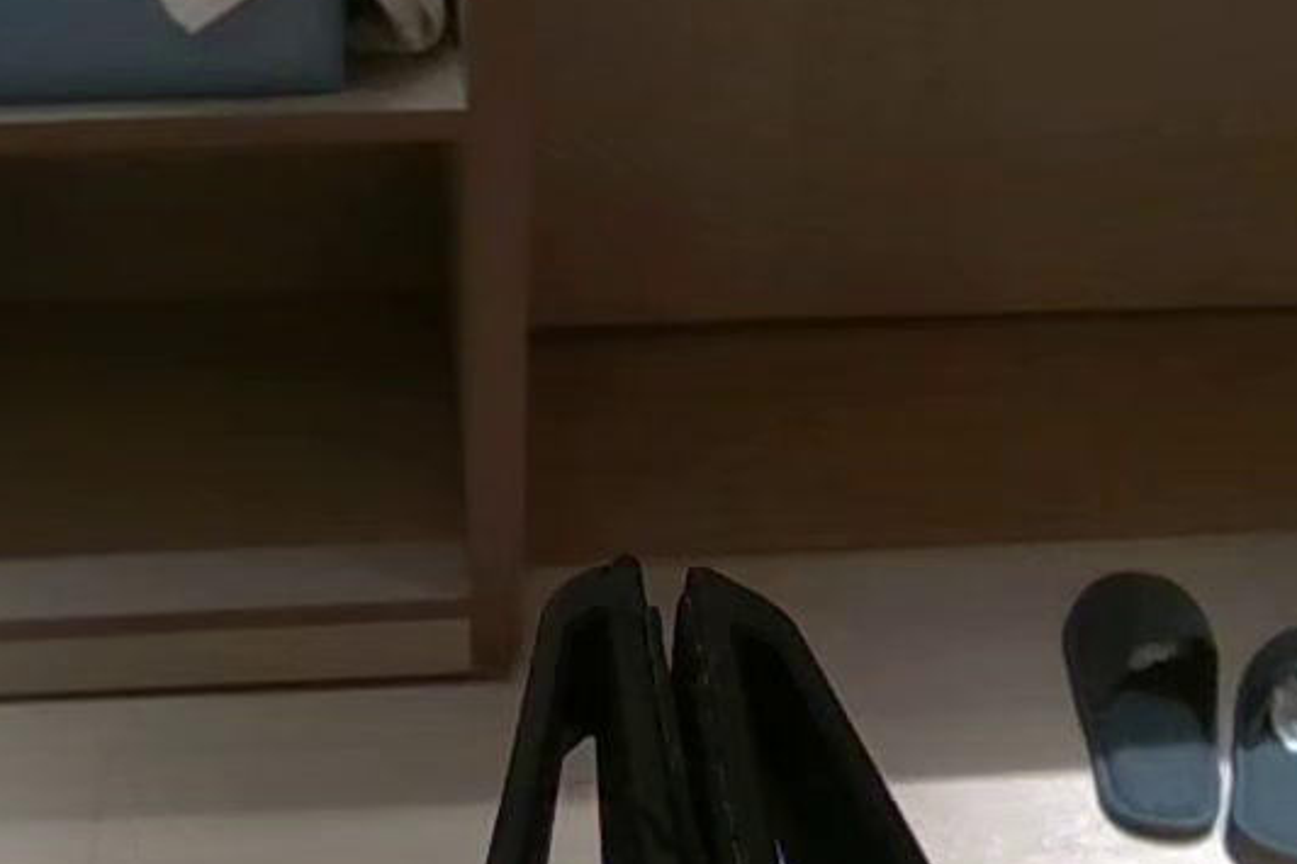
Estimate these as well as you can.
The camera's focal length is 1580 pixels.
The slipper at (1135,624) lies at roughly 46 in from the camera.
The breadth of the slipper at (1135,624) is about 4 in.
